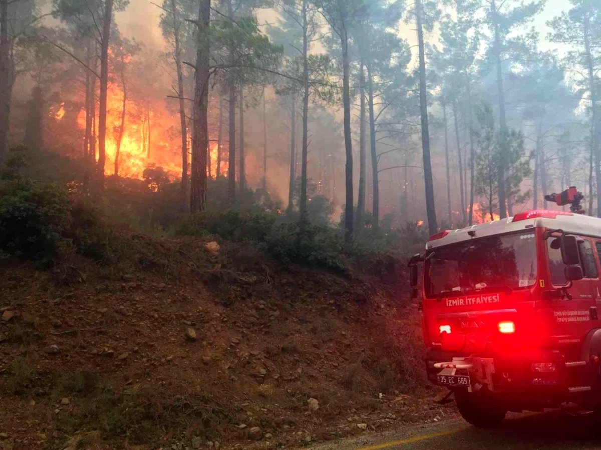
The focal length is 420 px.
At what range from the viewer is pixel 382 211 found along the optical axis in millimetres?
57500

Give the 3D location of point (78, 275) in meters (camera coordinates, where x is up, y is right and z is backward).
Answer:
(-0.96, -4.23, -8.08)

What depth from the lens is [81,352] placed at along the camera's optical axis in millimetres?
6719

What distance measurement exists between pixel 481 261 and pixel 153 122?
44.3 m

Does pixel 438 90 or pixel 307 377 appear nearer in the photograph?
pixel 307 377

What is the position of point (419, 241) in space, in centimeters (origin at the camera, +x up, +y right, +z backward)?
(-86, 630, -2230)

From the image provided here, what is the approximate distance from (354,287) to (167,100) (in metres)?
33.9

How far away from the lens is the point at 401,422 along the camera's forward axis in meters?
6.88

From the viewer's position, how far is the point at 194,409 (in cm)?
623

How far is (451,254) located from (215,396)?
4324mm

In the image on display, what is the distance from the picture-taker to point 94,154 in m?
27.3

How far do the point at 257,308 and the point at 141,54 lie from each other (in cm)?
3774

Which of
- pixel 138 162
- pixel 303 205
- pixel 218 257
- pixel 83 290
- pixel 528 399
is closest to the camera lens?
pixel 528 399

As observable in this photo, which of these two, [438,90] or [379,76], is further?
[438,90]

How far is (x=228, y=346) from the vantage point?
8031mm

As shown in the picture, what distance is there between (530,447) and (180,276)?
7015 millimetres

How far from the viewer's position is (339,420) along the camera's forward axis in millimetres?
6855

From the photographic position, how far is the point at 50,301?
24.2ft

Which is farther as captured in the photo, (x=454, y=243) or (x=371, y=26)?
(x=371, y=26)

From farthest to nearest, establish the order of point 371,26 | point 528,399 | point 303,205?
point 371,26
point 303,205
point 528,399

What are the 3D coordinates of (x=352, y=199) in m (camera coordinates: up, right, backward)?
(1.11, 2.24, -18.27)

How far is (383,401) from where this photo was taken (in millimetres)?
7820

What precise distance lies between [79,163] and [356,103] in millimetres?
21679
